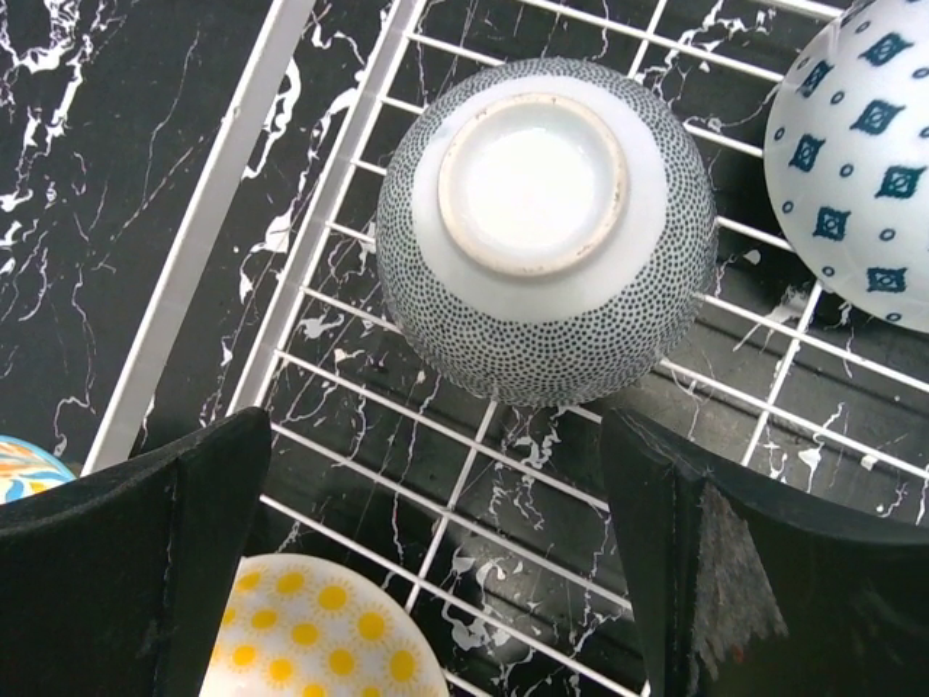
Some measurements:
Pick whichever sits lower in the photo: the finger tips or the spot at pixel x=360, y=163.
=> The finger tips
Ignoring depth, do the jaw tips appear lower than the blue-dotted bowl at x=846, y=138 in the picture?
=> Yes
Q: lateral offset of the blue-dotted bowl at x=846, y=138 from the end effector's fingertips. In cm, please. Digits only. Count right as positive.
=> 11.3
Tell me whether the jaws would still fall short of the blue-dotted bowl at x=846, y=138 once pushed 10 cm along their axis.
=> No
